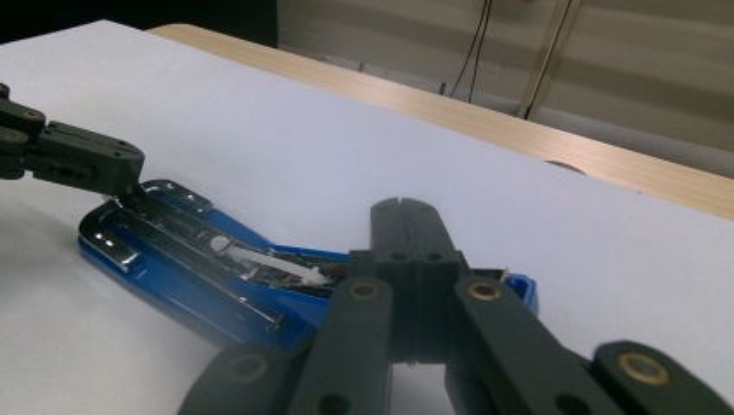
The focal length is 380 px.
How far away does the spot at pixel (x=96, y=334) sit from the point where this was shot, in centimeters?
about 16.0 centimeters
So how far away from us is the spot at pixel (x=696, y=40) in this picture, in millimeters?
about 1036 millimeters
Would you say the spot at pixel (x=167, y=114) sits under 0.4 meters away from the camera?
yep
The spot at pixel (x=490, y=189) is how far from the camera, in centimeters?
about 25.0 centimeters
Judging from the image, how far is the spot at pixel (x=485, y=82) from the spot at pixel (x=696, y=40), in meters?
about 0.573 meters
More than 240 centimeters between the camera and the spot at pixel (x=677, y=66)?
nope
